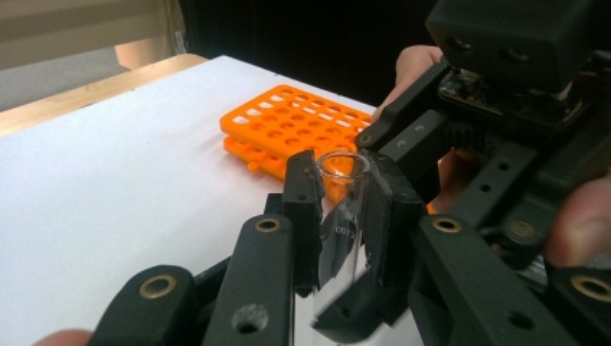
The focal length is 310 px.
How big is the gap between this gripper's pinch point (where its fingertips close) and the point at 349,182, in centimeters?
2.3

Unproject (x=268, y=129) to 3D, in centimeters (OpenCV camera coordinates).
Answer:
(-3.7, -4.5, 32.7)

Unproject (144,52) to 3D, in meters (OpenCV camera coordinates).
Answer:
(-0.951, -0.715, 1.854)

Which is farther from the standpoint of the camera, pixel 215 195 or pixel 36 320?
pixel 215 195

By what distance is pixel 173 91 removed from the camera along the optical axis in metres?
0.47

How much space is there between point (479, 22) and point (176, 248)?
255 millimetres

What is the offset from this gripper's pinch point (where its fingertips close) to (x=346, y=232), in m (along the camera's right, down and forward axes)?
(0.002, 0.011, -0.022)

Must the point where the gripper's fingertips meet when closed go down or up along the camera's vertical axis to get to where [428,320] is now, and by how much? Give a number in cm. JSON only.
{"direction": "down", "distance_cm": 2.6}

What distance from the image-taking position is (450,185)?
0.15 m

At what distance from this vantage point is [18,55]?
124.8 centimetres

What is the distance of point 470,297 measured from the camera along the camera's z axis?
0.05 meters

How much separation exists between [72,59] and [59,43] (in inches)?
35.16

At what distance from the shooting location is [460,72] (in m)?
0.12

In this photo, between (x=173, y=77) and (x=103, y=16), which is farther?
(x=103, y=16)

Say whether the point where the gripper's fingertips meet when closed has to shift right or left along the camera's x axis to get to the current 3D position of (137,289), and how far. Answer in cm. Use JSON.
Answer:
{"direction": "left", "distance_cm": 4.2}

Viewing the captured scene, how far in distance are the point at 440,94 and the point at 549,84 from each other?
38mm

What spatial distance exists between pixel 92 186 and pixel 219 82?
0.27 meters

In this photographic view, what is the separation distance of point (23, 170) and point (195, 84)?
25.3 cm

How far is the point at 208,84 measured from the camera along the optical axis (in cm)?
49.7

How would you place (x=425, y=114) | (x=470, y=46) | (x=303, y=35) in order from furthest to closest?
1. (x=303, y=35)
2. (x=425, y=114)
3. (x=470, y=46)

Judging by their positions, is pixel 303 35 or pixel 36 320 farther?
pixel 303 35

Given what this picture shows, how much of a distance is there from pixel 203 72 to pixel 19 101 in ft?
5.66

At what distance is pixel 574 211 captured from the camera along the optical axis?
95mm

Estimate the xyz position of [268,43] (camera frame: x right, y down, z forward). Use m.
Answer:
(-0.150, -0.547, 1.329)

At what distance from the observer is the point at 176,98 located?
453mm

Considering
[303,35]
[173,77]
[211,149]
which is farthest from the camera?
[303,35]

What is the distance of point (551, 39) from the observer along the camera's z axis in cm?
7.7
